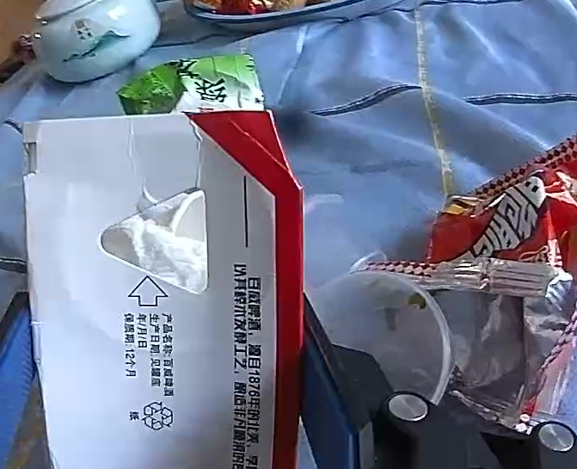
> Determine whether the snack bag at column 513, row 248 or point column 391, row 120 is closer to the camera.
snack bag at column 513, row 248
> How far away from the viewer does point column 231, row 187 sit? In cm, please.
10.4
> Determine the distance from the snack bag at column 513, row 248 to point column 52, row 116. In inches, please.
17.1
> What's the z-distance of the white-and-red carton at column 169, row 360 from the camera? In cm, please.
10.4
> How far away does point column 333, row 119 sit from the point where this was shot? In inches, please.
12.4
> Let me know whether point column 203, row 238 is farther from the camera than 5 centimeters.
Yes
